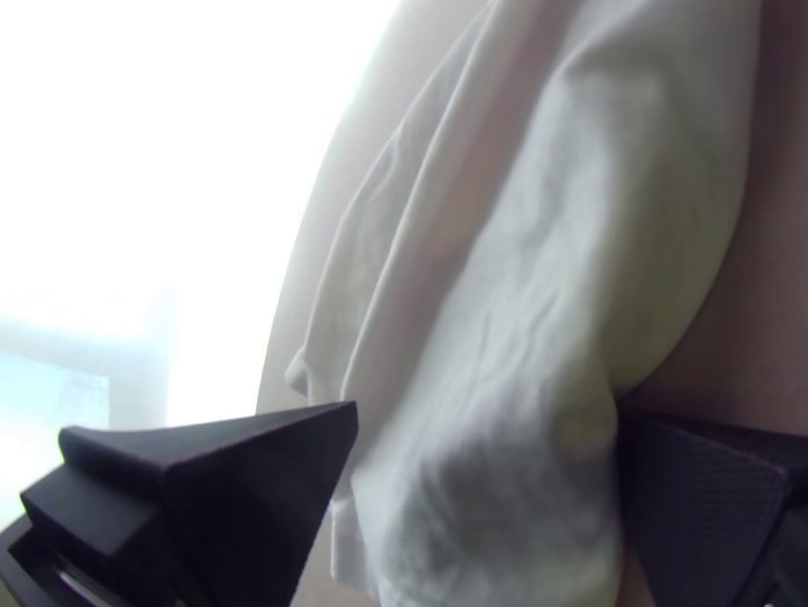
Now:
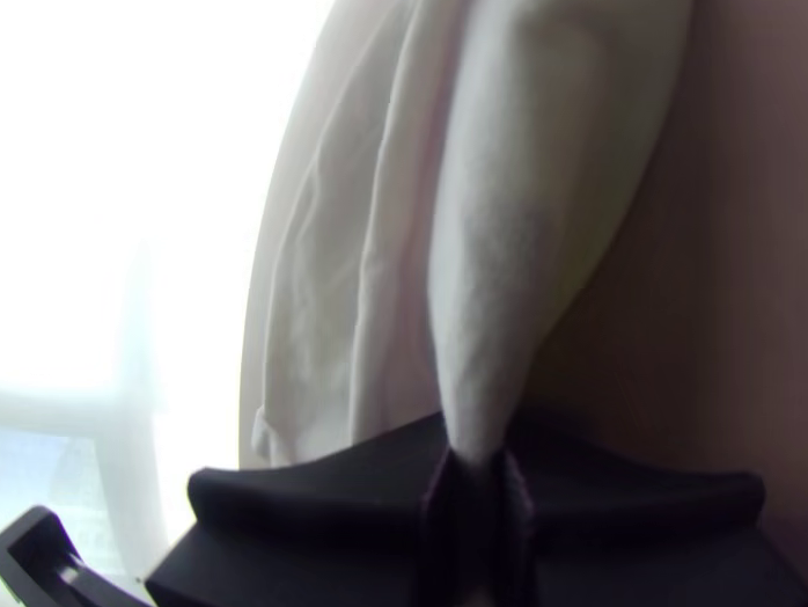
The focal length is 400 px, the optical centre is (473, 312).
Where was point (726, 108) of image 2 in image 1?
[779, 214]
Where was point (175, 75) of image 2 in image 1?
[239, 38]
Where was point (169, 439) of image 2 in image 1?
[181, 391]
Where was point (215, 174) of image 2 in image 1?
[269, 141]
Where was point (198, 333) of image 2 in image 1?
[231, 292]
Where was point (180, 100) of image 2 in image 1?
[241, 63]
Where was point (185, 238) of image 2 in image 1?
[231, 199]
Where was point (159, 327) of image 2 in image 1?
[192, 281]
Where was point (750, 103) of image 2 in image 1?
[800, 215]
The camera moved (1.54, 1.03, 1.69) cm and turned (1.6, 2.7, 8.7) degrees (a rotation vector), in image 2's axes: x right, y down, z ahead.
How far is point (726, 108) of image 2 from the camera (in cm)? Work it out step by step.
Match in image 1: (779, 214)
Lens distortion: too large to triangulate
Estimated depth ≈ 6.6 cm
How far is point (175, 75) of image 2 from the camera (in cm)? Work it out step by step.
Match in image 1: (239, 38)
Lens distortion: too large to triangulate
Estimated depth ≈ 35.0 cm
